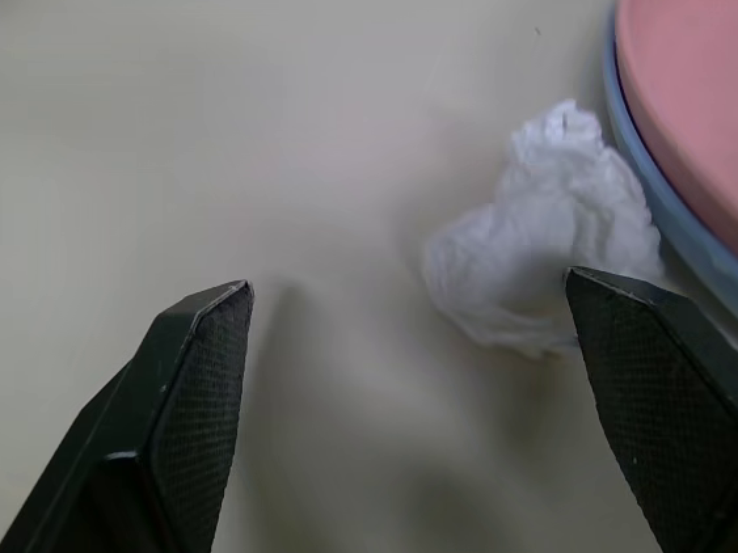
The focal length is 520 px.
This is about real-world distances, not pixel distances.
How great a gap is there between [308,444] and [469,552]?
0.036m

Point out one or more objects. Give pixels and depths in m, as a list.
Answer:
- paper wad (542, 266): 0.107 m

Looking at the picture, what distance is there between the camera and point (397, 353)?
0.380ft

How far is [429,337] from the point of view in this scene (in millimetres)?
116

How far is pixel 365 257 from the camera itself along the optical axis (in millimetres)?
129

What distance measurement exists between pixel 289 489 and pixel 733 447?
0.075 meters

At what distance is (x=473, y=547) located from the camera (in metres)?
0.096

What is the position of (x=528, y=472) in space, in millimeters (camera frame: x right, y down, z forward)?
(31, 38, 101)

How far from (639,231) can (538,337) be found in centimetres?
2.9

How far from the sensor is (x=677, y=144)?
0.107 metres

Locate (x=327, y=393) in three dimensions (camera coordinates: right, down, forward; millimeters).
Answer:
(-9, 25, 112)

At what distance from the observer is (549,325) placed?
11.0cm

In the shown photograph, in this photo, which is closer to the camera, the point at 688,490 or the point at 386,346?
the point at 688,490

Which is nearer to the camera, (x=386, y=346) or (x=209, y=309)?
(x=209, y=309)

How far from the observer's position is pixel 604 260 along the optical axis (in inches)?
4.12

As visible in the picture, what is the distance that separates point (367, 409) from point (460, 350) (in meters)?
0.024

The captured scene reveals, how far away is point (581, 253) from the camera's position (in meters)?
0.106

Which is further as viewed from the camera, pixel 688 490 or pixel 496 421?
pixel 496 421
